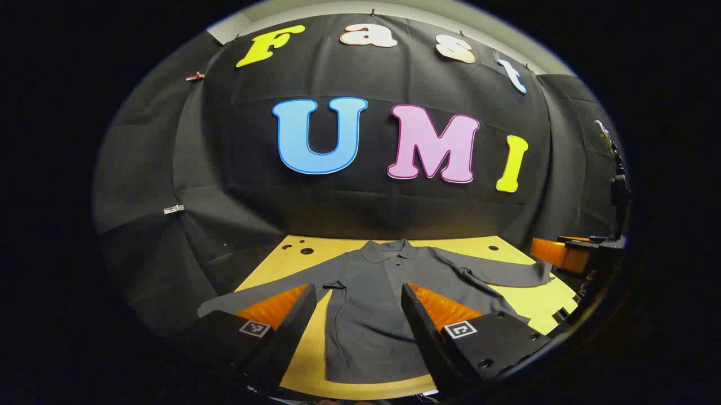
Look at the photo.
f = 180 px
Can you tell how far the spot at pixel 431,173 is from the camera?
Close to 605 mm.
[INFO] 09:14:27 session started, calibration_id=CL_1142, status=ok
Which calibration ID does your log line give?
CL_1142
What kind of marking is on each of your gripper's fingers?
Each finger has a small black-and-white square marker on it.
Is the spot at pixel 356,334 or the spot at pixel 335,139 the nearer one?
The spot at pixel 356,334, by the look of it.
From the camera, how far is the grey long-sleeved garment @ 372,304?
Approximately 373 mm.
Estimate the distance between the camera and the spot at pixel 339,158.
About 588 mm.
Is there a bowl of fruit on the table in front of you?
No, there isn't.
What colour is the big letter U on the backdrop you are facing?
Light blue.
